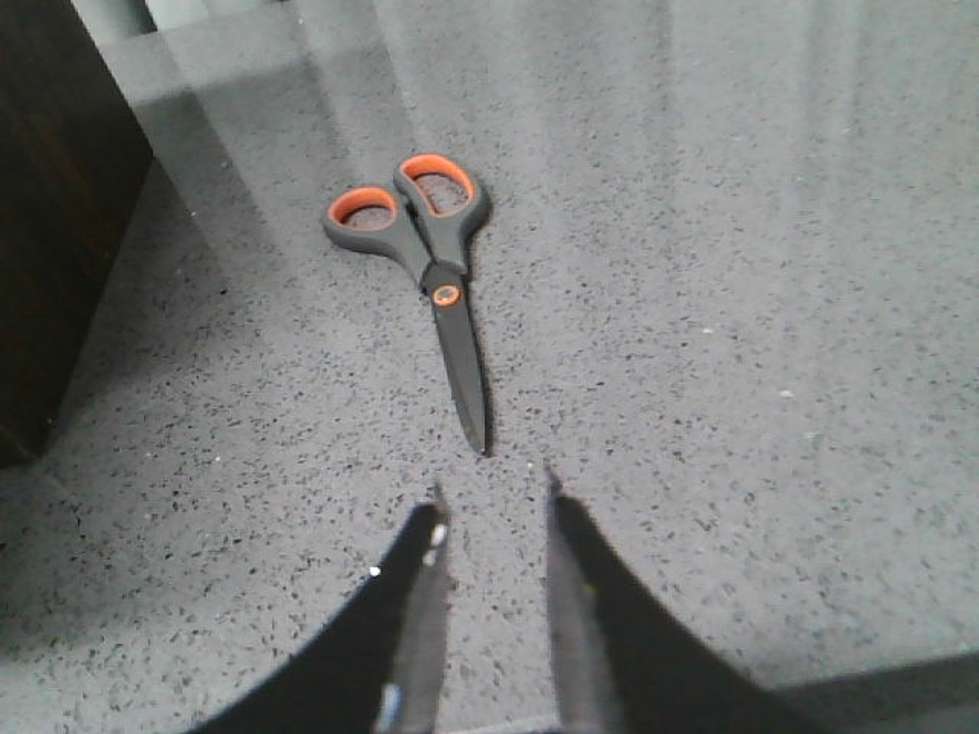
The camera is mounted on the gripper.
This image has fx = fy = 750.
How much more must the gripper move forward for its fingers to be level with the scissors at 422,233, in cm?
24.6 centimetres

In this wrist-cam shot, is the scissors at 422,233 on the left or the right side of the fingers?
Left

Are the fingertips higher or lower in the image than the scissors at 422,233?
Lower

